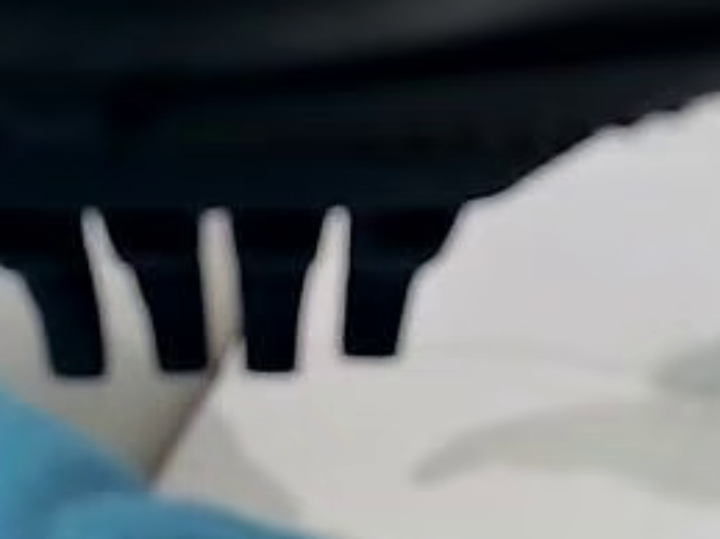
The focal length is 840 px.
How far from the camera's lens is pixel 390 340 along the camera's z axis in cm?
12.2

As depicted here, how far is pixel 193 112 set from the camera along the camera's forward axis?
0.065 metres

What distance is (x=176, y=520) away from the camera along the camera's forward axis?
25.6 cm

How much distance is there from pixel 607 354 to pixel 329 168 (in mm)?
252

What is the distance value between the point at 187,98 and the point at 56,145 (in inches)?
0.47

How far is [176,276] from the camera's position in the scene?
0.102 meters

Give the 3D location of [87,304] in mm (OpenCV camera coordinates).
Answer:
(-38, 5, 113)

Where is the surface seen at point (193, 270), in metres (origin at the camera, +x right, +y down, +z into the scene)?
(-0.021, 0.000, 0.103)

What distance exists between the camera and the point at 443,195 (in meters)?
0.080

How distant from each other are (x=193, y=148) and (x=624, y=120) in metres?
0.036

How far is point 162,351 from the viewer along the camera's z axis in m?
0.120

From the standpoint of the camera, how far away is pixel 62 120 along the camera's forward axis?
6.4 cm

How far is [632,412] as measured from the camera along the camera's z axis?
28.4cm

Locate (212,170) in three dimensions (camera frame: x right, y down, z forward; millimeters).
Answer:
(-13, -8, 72)

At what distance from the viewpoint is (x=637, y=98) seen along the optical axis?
0.072 meters

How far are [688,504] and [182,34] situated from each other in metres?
0.237
